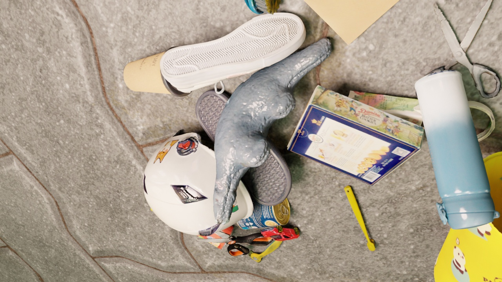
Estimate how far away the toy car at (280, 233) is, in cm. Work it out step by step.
Edges: (261, 233), (299, 233)
True size across the line of sight ~ 9.3 cm
Size in pixels = 299 - 261 = 38 px
Focal length ~ 360 px
Distance = focal length * true size / size in pixels = 360 * 9.3 / 38 = 88.1 cm
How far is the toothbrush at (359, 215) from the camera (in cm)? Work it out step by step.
Edges: (346, 186), (374, 250)
True size across the line of sight ~ 15.5 cm
Size in pixels = sqrt((374 - 346)**2 + (250 - 186)**2) = 70 px
Distance = focal length * true size / size in pixels = 360 * 15.5 / 70 = 79.7 cm
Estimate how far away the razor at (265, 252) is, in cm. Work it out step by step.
Edges: (249, 256), (282, 241)
True size across the line of sight ~ 9.5 cm
Size in pixels = sqrt((282 - 249)**2 + (256 - 241)**2) = 36 px
Distance = focal length * true size / size in pixels = 360 * 9.5 / 36 = 95.0 cm
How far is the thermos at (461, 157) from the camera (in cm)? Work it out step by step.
Edges: (442, 66), (473, 226)
True size across the line of sight ~ 23.1 cm
Size in pixels = sqrt((473 - 442)**2 + (226 - 66)**2) = 163 px
Distance = focal length * true size / size in pixels = 360 * 23.1 / 163 = 51.0 cm
